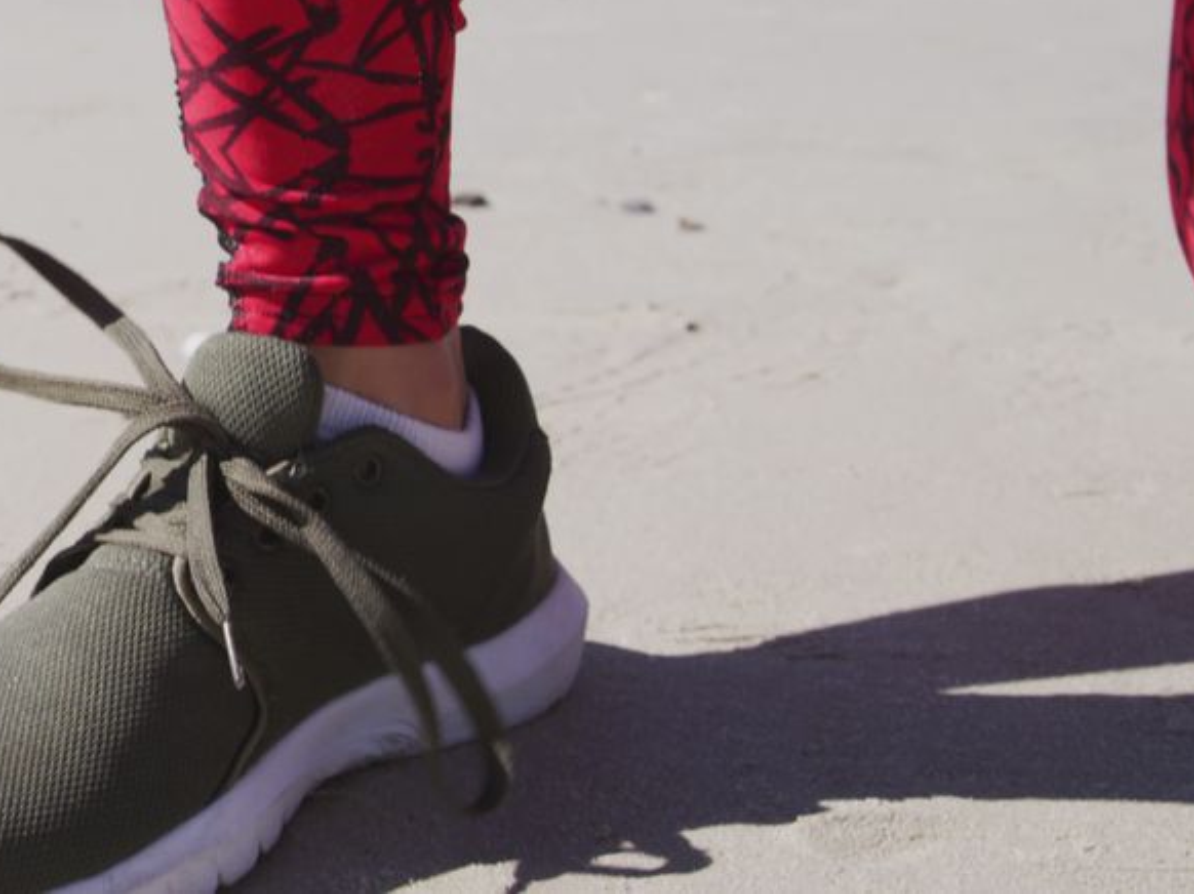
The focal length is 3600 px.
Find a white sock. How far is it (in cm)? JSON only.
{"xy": [411, 429], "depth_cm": 107.5}
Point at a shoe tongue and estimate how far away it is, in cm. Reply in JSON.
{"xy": [259, 392], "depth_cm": 104.7}
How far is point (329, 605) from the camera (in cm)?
106.1
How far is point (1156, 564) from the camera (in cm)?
119.8
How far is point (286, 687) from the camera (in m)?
1.048
